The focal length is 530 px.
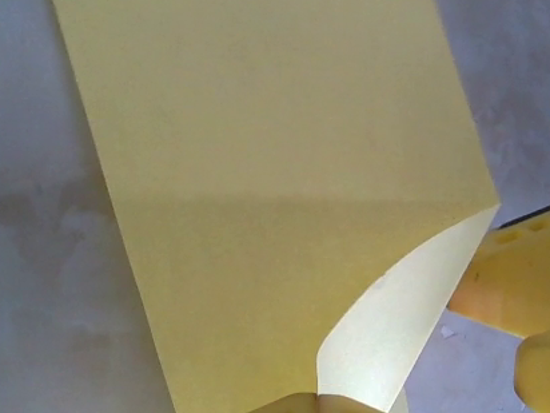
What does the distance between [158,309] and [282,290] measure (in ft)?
0.123

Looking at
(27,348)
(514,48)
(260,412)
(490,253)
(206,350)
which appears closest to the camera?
(260,412)

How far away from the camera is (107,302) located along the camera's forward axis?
13.3 cm

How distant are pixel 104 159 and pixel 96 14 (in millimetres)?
37

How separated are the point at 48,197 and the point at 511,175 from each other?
218 millimetres

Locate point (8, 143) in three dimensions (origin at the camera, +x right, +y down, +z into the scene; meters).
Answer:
(-0.060, -0.014, 0.122)

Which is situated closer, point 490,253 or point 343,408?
point 343,408

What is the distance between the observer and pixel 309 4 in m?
0.177

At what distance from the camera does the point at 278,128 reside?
16.5cm

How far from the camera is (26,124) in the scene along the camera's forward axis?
0.125 meters

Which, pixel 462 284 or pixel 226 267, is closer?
pixel 226 267

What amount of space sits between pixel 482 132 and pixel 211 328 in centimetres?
16.7

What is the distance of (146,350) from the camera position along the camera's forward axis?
0.137 m

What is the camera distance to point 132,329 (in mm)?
136

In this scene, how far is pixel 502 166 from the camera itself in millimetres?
253

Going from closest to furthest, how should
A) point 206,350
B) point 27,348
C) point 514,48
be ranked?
point 27,348 → point 206,350 → point 514,48

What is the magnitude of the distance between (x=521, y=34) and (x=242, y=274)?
21.8cm

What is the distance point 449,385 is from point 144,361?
13.8cm

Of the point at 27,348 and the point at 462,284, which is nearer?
the point at 27,348

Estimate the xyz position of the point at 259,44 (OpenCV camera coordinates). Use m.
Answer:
(-0.004, -0.050, 0.165)

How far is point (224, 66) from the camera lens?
158mm

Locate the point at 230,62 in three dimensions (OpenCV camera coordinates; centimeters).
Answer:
(-1.3, -4.2, 15.9)

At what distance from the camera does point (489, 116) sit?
249 millimetres
